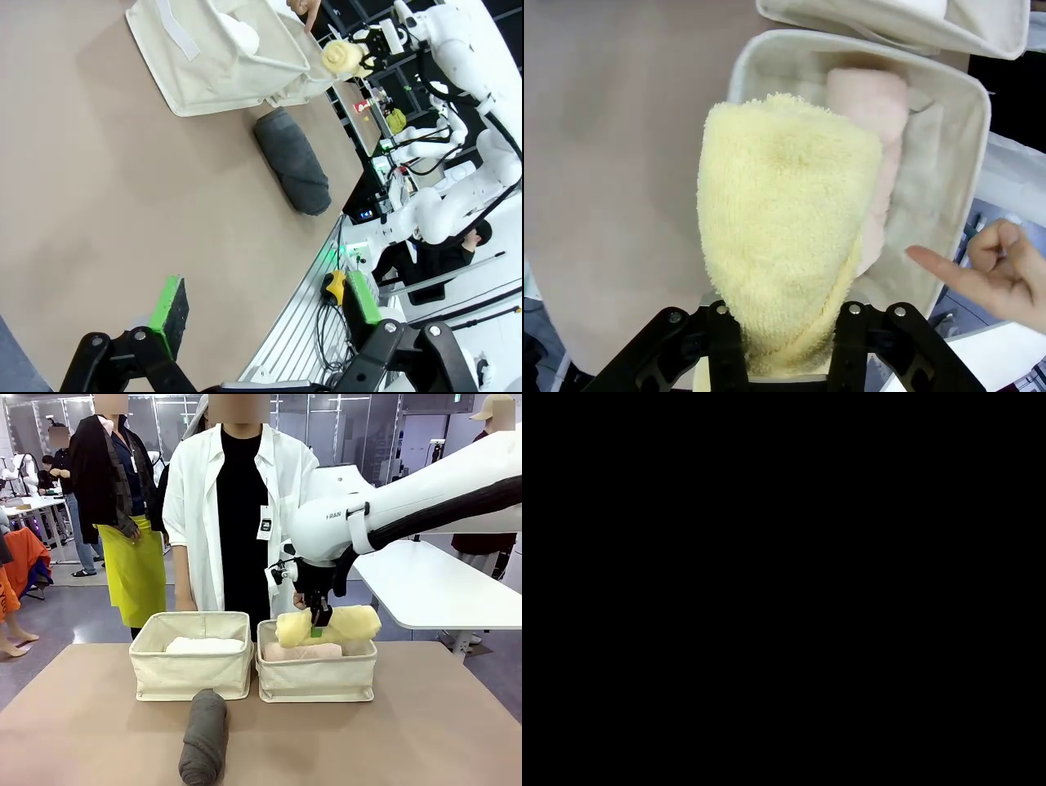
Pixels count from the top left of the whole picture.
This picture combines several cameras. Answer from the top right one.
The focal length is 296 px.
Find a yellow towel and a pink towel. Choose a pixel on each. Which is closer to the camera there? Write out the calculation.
Yellow towel: pixel (785, 228), depth ≈ 10.0 cm
Pink towel: pixel (875, 111), depth ≈ 23.0 cm
Depths: 10.0 < 23.0
Answer: yellow towel
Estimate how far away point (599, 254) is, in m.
0.329
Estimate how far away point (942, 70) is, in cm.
19.2
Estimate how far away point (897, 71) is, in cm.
22.1
